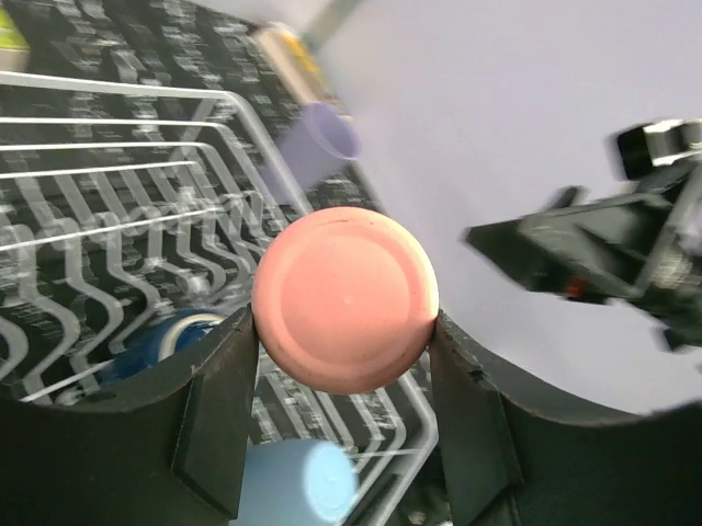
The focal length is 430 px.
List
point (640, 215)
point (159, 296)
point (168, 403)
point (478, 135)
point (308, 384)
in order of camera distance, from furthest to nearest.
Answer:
point (478, 135) > point (159, 296) > point (640, 215) > point (308, 384) > point (168, 403)

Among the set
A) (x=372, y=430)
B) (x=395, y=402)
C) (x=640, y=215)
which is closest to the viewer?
(x=640, y=215)

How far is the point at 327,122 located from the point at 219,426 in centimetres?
51.5

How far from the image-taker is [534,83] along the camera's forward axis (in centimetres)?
68.3

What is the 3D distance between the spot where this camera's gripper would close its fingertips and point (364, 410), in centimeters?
40.5

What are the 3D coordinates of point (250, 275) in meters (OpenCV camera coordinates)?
(-0.117, 0.010, 0.493)

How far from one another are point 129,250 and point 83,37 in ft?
0.900

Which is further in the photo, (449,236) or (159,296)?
(449,236)

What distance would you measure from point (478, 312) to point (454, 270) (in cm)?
9.4

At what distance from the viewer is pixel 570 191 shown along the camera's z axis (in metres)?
0.374

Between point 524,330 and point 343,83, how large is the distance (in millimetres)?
598

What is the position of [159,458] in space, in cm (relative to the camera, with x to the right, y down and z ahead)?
(-2.9, 2.8, 6.3)

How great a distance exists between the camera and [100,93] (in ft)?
1.514

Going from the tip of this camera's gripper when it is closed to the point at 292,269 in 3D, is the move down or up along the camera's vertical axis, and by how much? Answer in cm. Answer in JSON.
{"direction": "up", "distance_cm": 1.9}

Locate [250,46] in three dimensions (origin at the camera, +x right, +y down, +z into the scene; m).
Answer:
(-0.174, -0.377, 0.725)

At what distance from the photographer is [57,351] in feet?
1.063

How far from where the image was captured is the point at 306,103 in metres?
0.768

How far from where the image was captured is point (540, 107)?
687mm

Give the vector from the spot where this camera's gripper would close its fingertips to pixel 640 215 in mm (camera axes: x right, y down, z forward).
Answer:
(188, -53, 124)

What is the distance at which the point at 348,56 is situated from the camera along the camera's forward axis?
2.784 feet

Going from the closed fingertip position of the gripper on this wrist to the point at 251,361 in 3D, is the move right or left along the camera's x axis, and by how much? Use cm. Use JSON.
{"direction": "left", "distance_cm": 2.6}

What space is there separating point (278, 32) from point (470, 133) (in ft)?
1.253

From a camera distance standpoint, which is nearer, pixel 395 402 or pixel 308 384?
pixel 308 384

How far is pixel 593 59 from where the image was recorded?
63.5 cm

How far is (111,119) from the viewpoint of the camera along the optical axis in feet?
1.494

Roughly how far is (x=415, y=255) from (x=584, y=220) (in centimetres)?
18.8

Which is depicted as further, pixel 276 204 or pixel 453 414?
pixel 276 204
